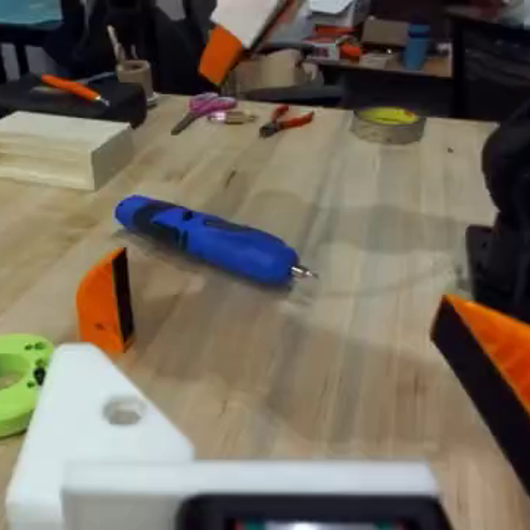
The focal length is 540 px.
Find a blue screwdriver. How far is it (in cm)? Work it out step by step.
Position in the image: (234, 248)
Endpoints: (209, 262), (224, 220)
Size in the image = √((224 − 209)² + (262 − 220)²) = 45 px
Actual size ≈ 4.1 cm
Depth = focal length × actual size / size in the image = 540 × 4.1 / 45 = 49.2 cm
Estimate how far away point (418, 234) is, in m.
0.56
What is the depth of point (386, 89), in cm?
214.0
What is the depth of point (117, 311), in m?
0.40
